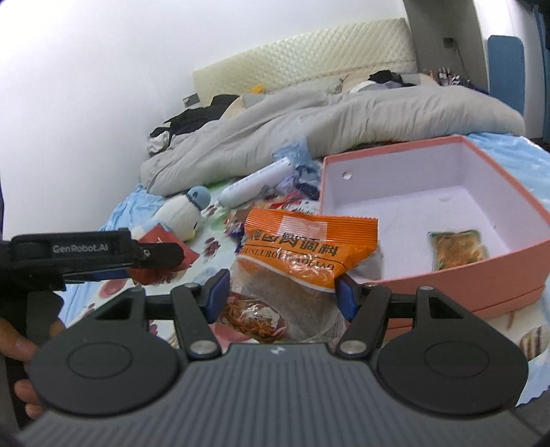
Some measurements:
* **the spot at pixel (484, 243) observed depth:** 32 centimetres
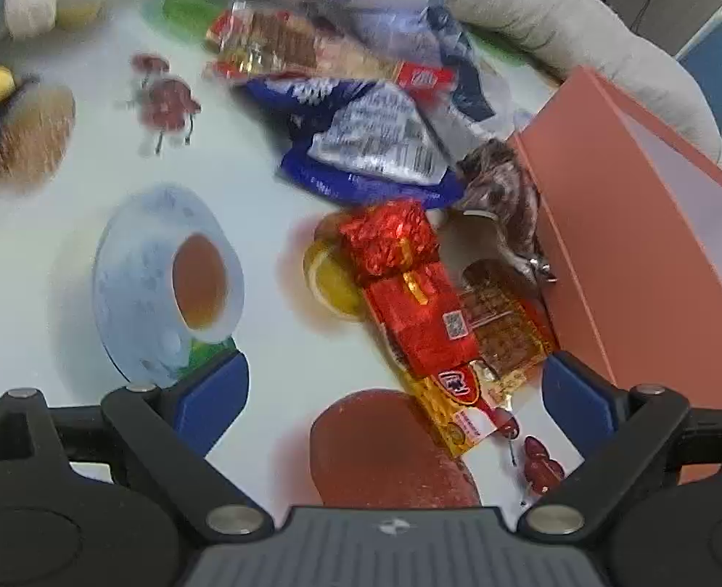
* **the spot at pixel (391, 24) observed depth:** 43 centimetres
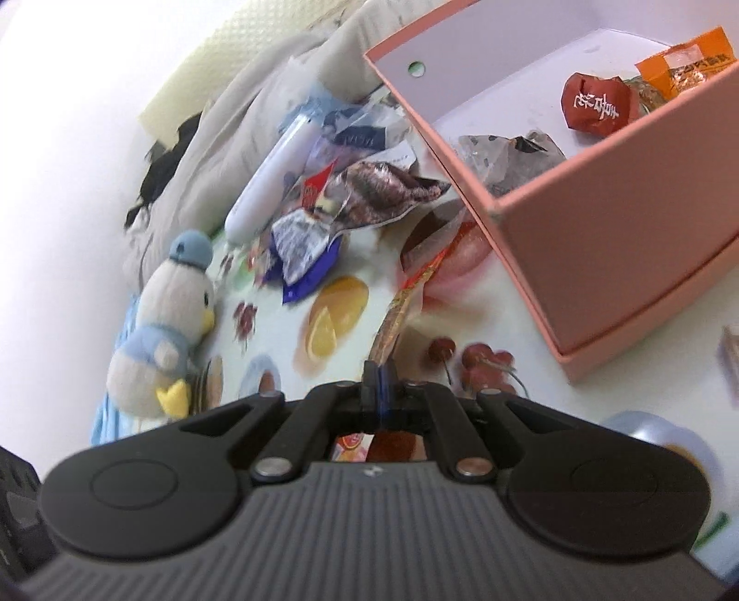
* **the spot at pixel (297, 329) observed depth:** 32 centimetres
